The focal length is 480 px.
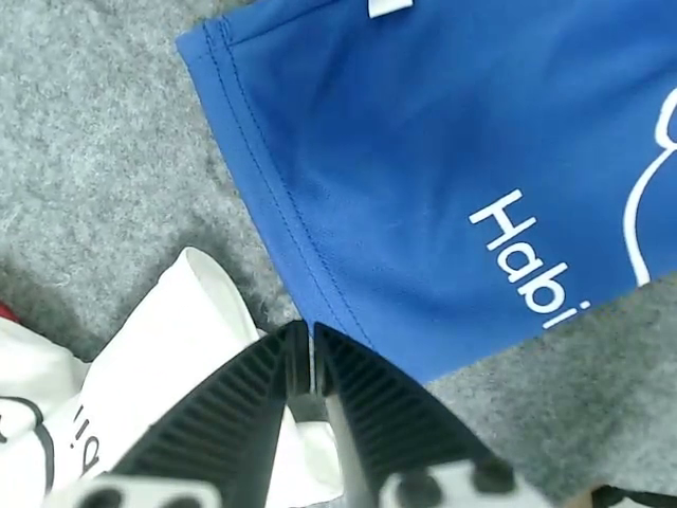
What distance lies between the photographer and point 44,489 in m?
0.182

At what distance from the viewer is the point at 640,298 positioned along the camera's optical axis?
0.185m

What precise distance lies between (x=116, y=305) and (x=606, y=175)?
20.3 cm

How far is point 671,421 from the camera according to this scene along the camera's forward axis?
0.196m

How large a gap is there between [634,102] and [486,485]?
0.150 m

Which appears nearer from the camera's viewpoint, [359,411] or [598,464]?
[359,411]

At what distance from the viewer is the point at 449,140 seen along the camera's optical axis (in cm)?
17.5

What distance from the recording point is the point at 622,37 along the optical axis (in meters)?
0.161

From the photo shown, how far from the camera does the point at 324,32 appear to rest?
0.170 m

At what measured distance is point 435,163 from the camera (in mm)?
177

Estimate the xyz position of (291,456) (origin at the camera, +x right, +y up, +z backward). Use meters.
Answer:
(-0.018, -0.079, -0.188)

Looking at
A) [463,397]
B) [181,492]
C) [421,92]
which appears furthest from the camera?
[463,397]

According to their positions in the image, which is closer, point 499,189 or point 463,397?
point 499,189

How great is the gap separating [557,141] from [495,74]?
1.28 inches

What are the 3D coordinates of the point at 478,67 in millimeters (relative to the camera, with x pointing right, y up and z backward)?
(50, 66, -169)

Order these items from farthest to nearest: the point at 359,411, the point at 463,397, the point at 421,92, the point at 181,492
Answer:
the point at 463,397 → the point at 421,92 → the point at 359,411 → the point at 181,492

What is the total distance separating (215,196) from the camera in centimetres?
19.4

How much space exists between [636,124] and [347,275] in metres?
0.116

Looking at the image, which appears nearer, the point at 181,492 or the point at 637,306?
the point at 181,492

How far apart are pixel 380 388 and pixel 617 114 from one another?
136 mm

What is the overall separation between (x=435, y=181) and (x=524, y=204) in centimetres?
3.4

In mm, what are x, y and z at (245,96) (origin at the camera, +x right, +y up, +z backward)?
(-34, 59, -177)

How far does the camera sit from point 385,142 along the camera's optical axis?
0.582 feet
